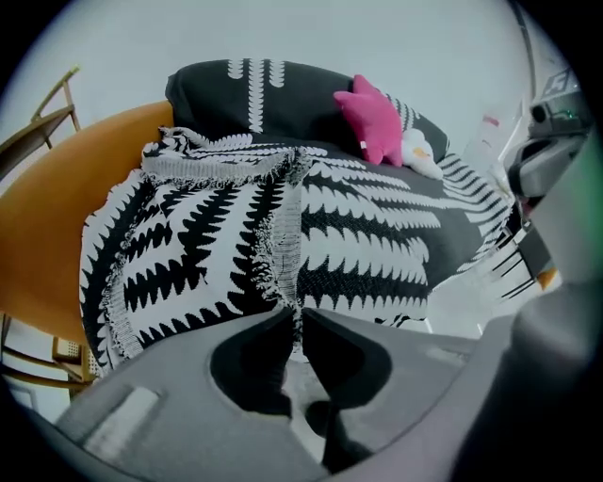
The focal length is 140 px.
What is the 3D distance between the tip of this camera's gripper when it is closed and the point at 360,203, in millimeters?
139

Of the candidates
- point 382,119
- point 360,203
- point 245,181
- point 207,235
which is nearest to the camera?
point 207,235

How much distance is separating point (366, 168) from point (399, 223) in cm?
20.2

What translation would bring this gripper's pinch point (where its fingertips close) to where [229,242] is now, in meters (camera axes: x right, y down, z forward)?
(-0.081, -0.051, 0.026)

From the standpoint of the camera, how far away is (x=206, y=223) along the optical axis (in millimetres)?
144

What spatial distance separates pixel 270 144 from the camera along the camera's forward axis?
0.371m

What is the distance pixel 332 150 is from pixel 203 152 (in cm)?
38.9

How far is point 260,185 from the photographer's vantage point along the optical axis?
0.215m

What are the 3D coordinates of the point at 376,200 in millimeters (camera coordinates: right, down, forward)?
(144, -75, 249)

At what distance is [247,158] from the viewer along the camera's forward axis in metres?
0.277

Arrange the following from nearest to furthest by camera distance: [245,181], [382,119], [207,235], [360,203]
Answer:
[207,235] < [360,203] < [245,181] < [382,119]

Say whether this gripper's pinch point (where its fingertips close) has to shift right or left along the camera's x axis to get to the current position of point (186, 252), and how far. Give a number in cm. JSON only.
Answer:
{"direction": "left", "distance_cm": 12.3}

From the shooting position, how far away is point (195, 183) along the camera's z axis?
185 millimetres

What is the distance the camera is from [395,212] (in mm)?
241

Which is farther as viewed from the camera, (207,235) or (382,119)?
(382,119)

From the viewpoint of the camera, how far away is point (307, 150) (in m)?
0.359

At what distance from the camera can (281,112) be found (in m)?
0.380

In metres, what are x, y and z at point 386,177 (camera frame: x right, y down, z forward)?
(0.231, -0.169, 0.333)

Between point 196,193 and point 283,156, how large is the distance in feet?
0.495

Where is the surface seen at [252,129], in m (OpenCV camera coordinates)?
(-0.163, -0.368, 0.389)

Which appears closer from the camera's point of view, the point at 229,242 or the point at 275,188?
the point at 229,242

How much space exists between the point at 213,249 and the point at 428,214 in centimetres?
41.9

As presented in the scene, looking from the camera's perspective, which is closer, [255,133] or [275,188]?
[275,188]

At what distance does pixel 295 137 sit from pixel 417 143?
633mm

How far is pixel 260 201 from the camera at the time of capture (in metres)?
0.188

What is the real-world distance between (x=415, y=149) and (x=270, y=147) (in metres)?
0.690
